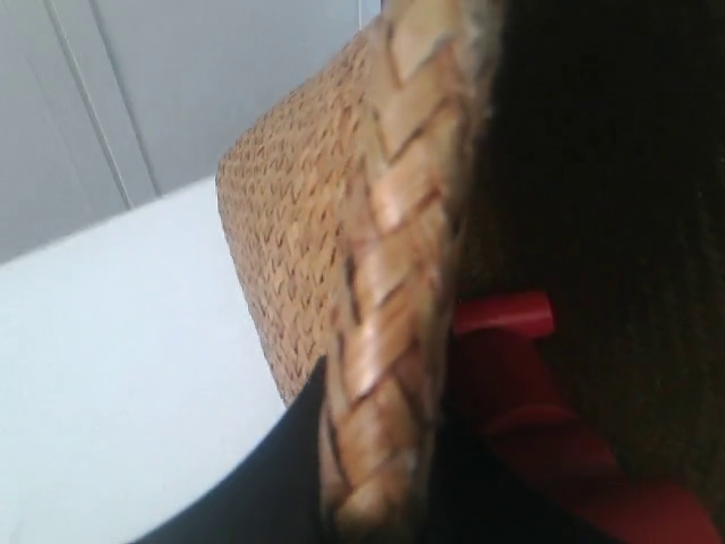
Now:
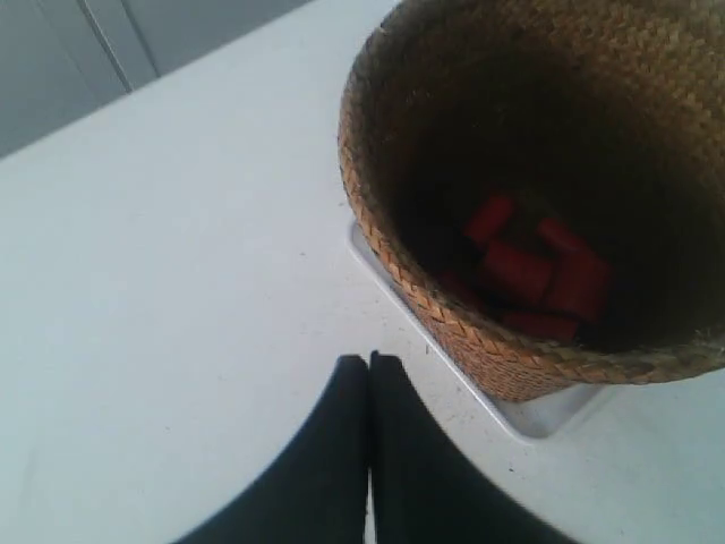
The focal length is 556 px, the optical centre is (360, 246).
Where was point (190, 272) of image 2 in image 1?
[185, 331]
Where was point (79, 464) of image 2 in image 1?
[53, 514]
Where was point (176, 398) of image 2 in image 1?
[162, 446]
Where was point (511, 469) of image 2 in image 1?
hidden
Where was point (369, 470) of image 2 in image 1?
on the gripper
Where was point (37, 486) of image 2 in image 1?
out of view
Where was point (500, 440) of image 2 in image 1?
hidden
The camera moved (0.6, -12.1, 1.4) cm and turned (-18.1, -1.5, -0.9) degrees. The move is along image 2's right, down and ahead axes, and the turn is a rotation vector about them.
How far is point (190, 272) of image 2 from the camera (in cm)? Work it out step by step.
Same point in image 1: (185, 331)
Lens distortion: small
With the camera's turn undone = (185, 331) rotated by (18.1, 1.5, 0.9) degrees = (201, 151)
Disparity in y = 151 - 272 = -121 px
Pixels from centre = 151 - 246 = -95 px
Depth = (focal length * move down - pixels from centre * move ahead) / disparity = (556 * (-12.1) - (-95) * 1.4) / (-121) = (-6727.6 - (-133)) / (-121) = -6594.6 / (-121) = 54.5 cm
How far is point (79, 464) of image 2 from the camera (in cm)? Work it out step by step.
Same point in image 1: (53, 514)
Lens distortion: small
With the camera's turn undone = (53, 514) rotated by (18.1, 1.5, 0.9) degrees = (96, 314)
Disparity in y = 314 - 464 = -150 px
Pixels from centre = 314 - 246 = 68 px
Depth = (focal length * move down - pixels from centre * move ahead) / disparity = (556 * (-12.1) - 68 * 1.4) / (-150) = (-6727.6 - 95.2) / (-150) = -6822.8 / (-150) = 45.5 cm
